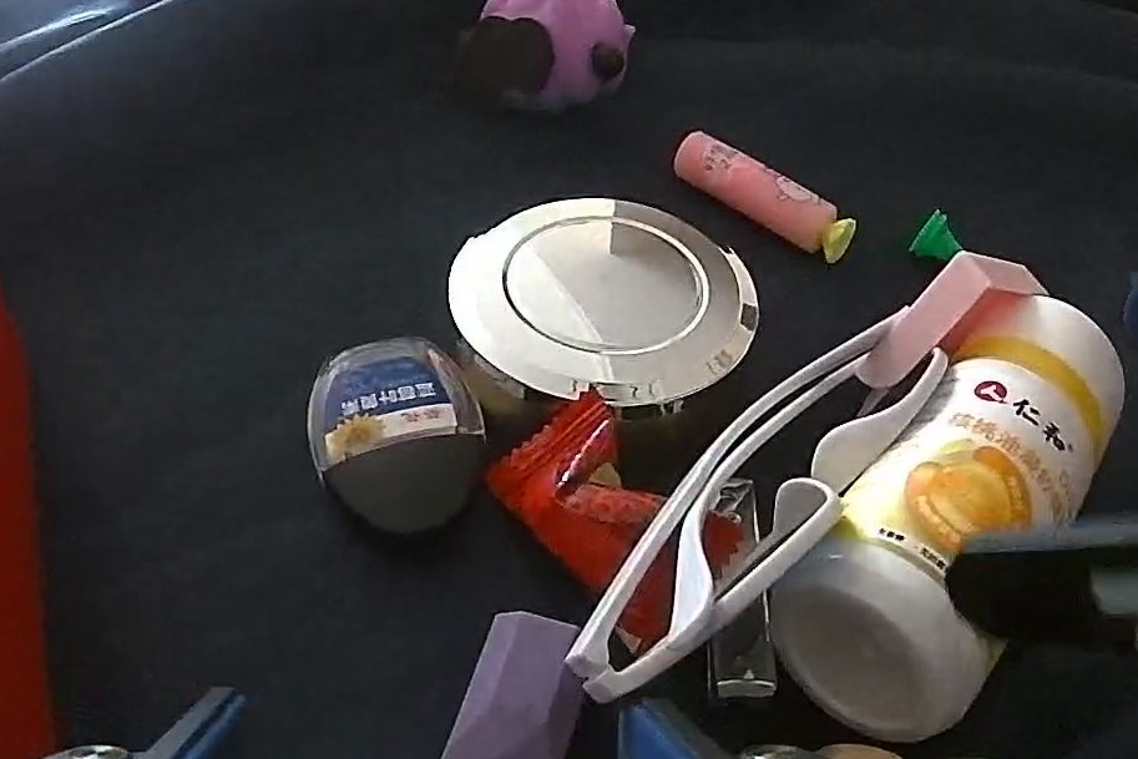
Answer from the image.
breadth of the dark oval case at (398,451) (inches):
1.5
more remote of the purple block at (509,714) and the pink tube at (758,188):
pink tube
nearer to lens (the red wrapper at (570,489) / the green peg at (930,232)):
red wrapper
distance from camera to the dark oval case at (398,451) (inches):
8.1
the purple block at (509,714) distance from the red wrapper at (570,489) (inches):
2.0
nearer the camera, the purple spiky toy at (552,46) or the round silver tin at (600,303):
round silver tin
